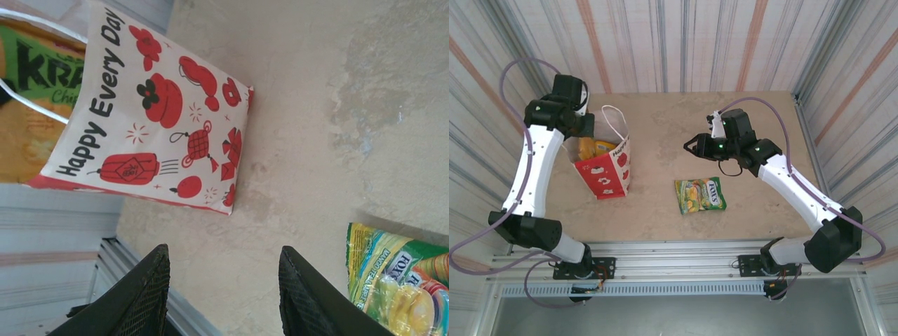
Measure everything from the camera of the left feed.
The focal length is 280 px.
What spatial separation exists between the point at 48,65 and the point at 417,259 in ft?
1.20

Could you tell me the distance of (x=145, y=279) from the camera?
70mm

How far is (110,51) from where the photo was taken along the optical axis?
249 mm

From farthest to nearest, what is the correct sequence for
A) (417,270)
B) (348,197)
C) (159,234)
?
(159,234) → (348,197) → (417,270)

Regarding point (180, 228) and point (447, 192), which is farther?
point (180, 228)

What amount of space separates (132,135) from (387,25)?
306 mm

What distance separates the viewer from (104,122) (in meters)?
0.25

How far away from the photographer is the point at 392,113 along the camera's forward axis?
0.29m

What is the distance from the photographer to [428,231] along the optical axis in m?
0.25

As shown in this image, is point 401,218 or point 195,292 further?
point 195,292

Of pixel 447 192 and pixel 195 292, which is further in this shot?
pixel 195 292

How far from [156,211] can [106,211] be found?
0.24 meters

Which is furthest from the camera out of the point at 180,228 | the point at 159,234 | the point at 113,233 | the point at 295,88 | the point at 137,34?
the point at 113,233

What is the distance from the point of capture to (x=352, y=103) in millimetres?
323

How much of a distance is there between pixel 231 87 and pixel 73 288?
687mm

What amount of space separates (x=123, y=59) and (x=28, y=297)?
2.268ft

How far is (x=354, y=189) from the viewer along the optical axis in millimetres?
306

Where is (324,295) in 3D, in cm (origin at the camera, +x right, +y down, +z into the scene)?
(2.2, 2.9, 6.1)

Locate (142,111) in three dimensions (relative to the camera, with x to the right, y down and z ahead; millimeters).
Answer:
(-80, -54, 275)

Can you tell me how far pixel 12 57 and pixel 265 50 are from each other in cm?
33.4

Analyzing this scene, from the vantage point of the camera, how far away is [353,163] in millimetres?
312

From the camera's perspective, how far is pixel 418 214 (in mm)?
260

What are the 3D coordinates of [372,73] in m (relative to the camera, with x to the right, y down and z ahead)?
(0.171, -0.106, 0.313)
